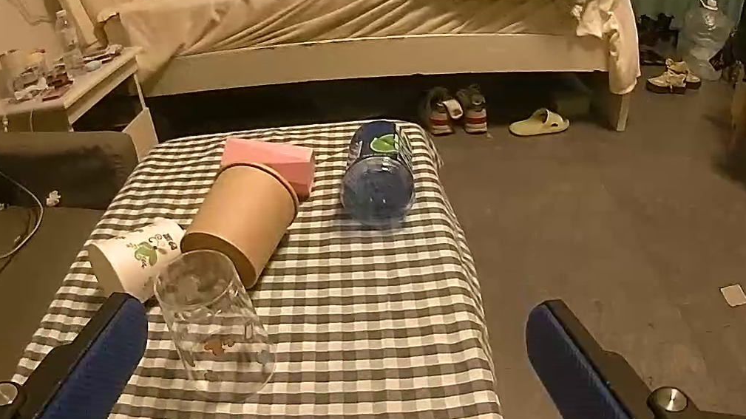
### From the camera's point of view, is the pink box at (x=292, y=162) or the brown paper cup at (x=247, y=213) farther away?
The pink box.

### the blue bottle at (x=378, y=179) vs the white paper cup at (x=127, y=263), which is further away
The blue bottle.

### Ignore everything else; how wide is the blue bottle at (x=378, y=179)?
About 6.5 cm.

